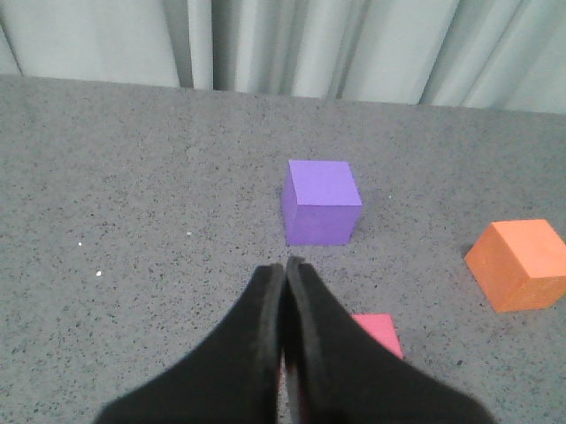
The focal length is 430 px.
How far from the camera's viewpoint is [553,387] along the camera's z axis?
0.356 meters

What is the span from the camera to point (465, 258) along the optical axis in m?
0.438

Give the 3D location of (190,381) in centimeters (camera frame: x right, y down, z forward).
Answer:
(-1.4, 2.8, 6.4)

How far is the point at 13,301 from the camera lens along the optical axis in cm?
34.4

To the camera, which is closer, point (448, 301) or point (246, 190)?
point (448, 301)

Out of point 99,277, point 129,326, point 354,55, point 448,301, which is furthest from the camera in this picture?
point 354,55

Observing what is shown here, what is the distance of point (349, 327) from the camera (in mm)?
84

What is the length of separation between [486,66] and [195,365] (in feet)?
2.181

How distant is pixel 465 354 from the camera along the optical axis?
367 mm

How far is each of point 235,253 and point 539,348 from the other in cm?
28.0

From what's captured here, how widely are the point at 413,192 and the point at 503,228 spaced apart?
0.125 m

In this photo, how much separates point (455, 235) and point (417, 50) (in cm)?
26.6

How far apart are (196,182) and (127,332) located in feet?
0.578

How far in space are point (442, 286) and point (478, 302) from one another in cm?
3.3

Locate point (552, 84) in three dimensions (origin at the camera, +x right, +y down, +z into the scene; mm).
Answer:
(419, -169, 683)

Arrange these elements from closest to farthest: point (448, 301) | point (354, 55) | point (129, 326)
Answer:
point (129, 326) < point (448, 301) < point (354, 55)

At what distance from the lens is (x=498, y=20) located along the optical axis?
1.864ft

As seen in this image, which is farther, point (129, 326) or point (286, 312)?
point (129, 326)

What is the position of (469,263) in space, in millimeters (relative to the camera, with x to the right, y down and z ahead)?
(184, 71, 434)

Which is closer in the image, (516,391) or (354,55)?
(516,391)

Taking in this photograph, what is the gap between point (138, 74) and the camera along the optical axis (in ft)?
1.893

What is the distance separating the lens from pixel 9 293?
34.9cm

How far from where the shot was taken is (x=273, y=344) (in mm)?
83
